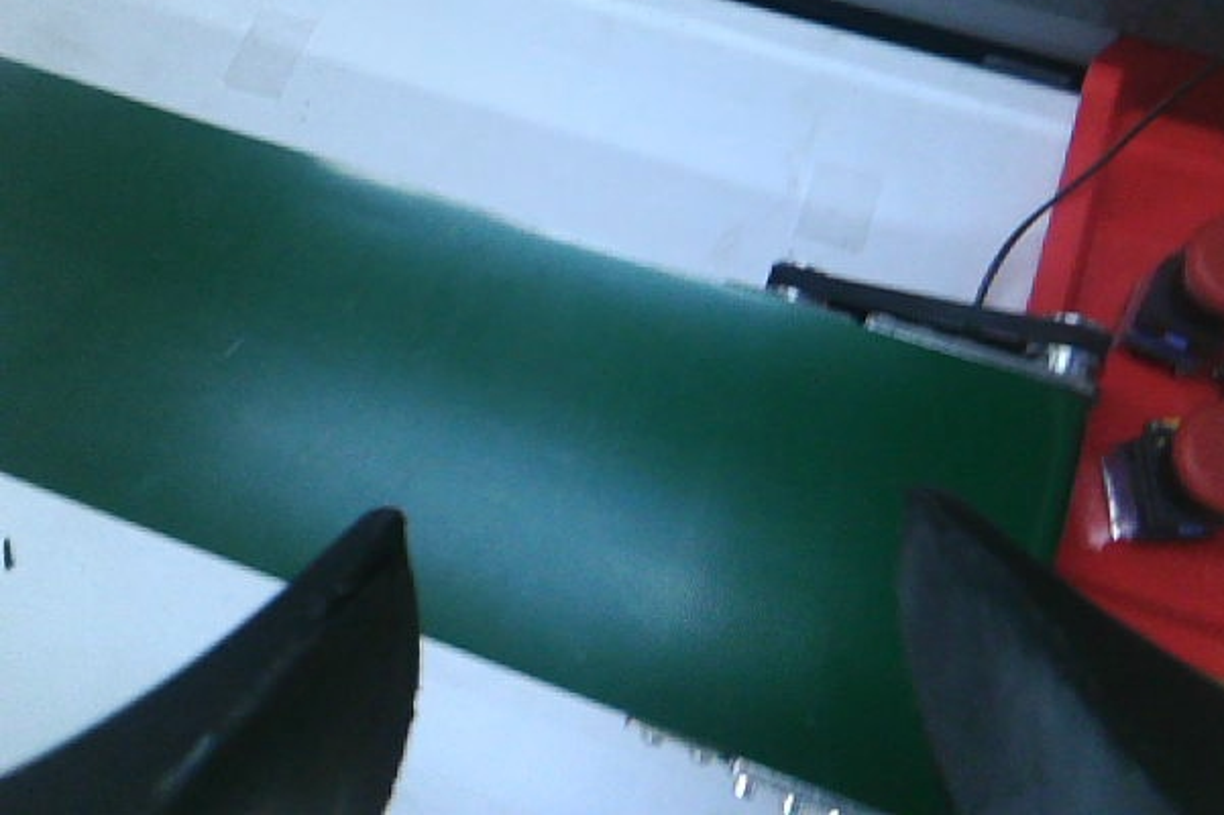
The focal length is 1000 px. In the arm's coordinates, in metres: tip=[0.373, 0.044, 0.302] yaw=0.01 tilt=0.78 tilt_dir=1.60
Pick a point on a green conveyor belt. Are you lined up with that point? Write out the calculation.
Green conveyor belt: at (508, 428)
Where the gripper would land if lowered straight down: (685, 688)
Gap right in the picture: about -0.057 m
Gap up in the picture: about 0.082 m
Picture right, in the arm's axes = (cos(yaw), sin(yaw)) = (cos(0.01), sin(0.01)) = (1.000, 0.010)
Picture up, in the arm's axes = (-sin(yaw), cos(yaw)) = (-0.010, 1.000)
Move = gap right * picture right + gap up * picture up = -0.057 * (1.000, 0.010) + 0.082 * (-0.010, 1.000) = (-0.058, 0.081) m
New position = tip + move = (0.373, 0.044) + (-0.058, 0.081) = (0.315, 0.125) m
Length of the move = sqrt((-0.058)^2 + 0.081^2) = 0.100 m
Lined up (within 0.02 m)? 0.100 >= 0.02, so no
